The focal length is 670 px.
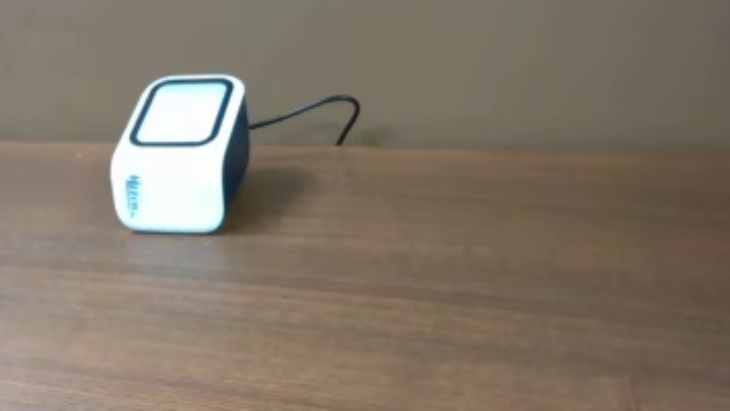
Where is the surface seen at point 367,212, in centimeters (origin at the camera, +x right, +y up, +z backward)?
(0.0, -0.6, -52.5)

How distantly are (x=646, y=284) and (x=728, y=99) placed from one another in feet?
0.795

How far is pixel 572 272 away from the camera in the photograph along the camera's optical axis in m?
0.447

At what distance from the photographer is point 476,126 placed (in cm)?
62.8

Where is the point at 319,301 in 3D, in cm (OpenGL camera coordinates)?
(-3.0, -6.1, -42.3)

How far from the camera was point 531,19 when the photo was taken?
577 millimetres

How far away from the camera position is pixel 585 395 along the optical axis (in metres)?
0.349

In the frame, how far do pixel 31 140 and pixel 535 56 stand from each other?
53.1 centimetres

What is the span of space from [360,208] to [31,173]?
1.096 ft

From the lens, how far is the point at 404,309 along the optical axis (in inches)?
16.28

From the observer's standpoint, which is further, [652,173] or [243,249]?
[652,173]

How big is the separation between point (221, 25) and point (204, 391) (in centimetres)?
38.0

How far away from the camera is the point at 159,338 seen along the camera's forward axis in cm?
39.1

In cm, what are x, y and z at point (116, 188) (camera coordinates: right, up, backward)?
(-19.3, 1.4, -49.7)

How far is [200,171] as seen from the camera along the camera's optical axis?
1.574 ft

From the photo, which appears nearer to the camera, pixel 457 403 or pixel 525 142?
pixel 457 403

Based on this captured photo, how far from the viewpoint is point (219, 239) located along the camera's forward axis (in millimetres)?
493

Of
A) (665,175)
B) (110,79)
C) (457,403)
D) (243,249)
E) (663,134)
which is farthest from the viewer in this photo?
(110,79)

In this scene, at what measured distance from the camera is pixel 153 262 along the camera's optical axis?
0.468 meters

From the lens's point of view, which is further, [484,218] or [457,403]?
[484,218]

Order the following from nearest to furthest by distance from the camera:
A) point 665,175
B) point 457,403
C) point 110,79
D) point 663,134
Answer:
1. point 457,403
2. point 665,175
3. point 663,134
4. point 110,79

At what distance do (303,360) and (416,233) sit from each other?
0.155 m

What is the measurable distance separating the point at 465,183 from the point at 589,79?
14.3cm
